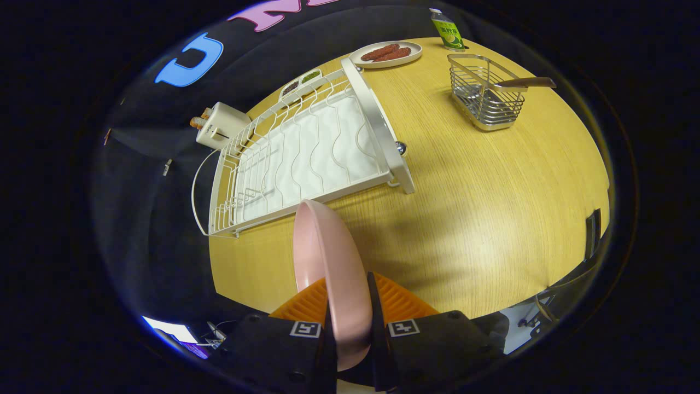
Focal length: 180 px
how much behind the white box near (219,126) is the small divided dish near (299,82) Approximately 7.1 cm
hey which is further back, the pink plate near (328,263) or the wooden table near (492,208) The wooden table
The pink plate near (328,263) is how far from the small divided dish near (299,82)? Approximately 57.2 cm
between the spot at (335,88) and the spot at (444,318) which is further from camera The spot at (335,88)
Distance of the spot at (222,155) from camera < 60 cm? Return a boolean. True
From this vantage point, how far off is the spot at (309,146)? Approximately 29.8 cm
Is the spot at (226,150) or the spot at (442,188) the nearer one? The spot at (442,188)
